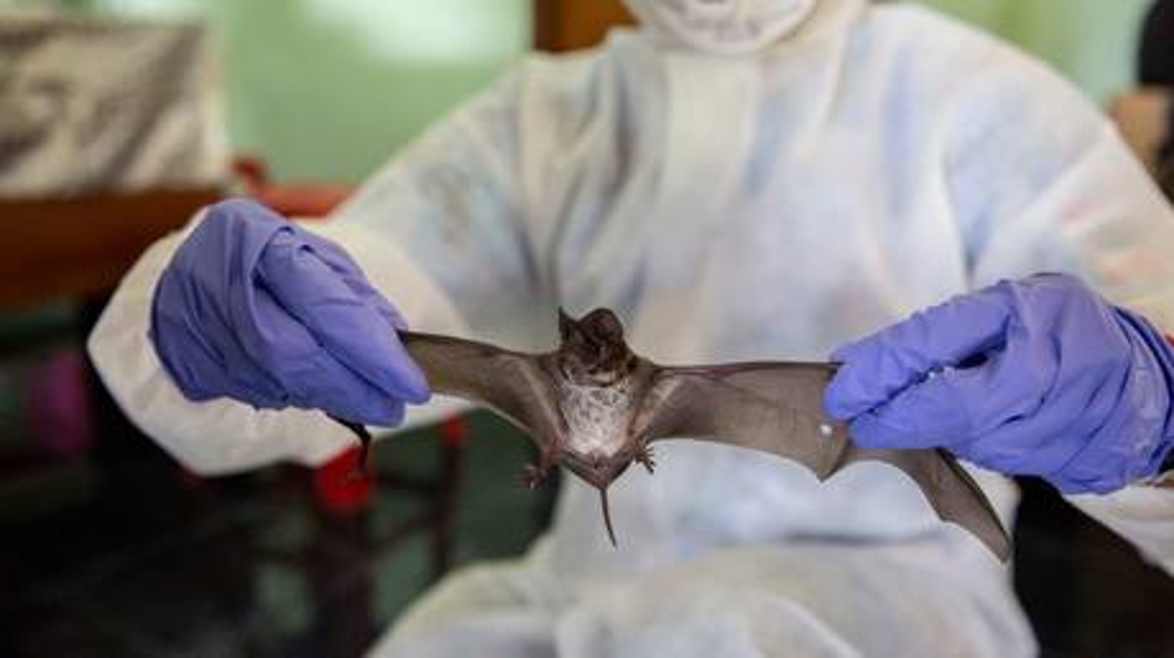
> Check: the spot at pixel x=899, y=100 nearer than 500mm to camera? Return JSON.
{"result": false}
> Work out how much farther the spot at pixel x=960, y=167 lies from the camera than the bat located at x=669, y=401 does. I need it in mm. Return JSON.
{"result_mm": 114}
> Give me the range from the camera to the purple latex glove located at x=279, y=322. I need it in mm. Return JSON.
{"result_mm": 733}
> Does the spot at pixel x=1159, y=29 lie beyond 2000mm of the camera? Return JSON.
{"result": false}
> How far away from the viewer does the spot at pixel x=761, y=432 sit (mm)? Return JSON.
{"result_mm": 740}
